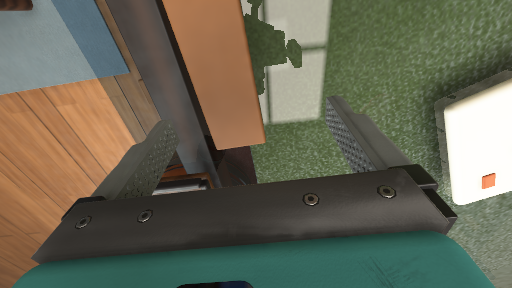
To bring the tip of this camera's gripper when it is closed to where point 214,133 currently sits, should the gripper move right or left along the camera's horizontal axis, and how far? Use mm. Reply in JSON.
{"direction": "left", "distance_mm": 41}

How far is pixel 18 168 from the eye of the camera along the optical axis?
1.308 meters

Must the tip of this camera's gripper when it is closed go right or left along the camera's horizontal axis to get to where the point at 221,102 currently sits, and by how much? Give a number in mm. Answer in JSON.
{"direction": "left", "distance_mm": 29}

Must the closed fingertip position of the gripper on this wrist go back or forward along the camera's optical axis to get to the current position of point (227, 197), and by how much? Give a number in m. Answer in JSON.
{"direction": "back", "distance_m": 0.087}

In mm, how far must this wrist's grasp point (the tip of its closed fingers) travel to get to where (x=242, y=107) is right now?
65

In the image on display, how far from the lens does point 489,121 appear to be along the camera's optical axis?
217 mm

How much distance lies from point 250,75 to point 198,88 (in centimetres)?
5.2

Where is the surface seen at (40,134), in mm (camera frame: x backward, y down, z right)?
(-1163, -53, -1212)

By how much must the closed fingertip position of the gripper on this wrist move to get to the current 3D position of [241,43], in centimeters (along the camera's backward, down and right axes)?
(-2.7, -6.9, -0.7)

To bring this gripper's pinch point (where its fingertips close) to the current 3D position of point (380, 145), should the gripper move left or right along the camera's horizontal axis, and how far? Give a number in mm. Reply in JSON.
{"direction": "right", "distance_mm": 61}

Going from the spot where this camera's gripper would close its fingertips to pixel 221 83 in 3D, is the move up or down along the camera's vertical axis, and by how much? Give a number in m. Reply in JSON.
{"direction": "up", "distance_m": 0.041}

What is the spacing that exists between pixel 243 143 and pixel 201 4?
13.6cm

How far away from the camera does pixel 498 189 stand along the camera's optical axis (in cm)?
27.6

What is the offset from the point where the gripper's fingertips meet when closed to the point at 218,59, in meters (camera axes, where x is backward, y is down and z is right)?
(-0.034, -0.059, -0.028)

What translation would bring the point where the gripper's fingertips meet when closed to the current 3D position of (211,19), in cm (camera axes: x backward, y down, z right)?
(-1.6, -8.4, -3.0)

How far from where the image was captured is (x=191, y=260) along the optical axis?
5.0 centimetres

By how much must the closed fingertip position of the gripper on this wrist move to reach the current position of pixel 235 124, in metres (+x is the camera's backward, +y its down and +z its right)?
(-0.073, -0.004, -0.016)

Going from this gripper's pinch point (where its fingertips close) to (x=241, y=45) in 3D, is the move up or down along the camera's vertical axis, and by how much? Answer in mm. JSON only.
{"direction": "up", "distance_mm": 68}

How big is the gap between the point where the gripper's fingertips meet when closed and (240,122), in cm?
7.2

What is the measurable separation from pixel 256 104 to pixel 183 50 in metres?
0.082
